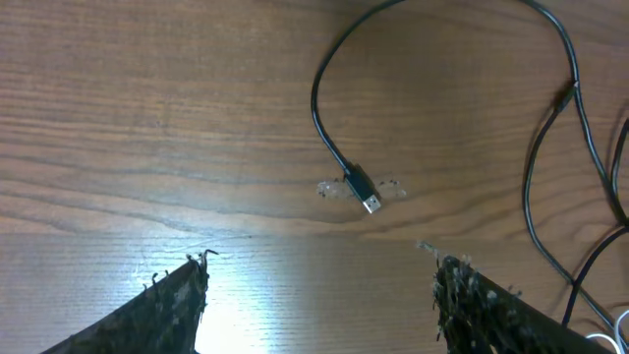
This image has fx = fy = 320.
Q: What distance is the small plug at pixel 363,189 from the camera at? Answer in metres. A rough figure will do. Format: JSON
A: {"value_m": 0.28}
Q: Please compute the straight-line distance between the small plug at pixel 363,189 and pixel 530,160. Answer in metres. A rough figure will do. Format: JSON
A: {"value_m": 0.17}
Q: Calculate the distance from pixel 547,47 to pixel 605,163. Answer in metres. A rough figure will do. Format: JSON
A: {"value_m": 0.13}
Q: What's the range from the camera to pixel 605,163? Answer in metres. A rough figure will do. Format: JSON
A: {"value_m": 0.32}
